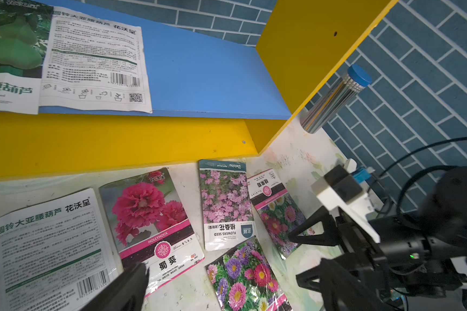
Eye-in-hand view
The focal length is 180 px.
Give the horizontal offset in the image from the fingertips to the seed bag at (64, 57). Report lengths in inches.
Left 8.0 in
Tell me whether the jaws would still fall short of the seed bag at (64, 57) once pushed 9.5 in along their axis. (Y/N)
N
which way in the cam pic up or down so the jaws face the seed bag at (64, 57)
Up
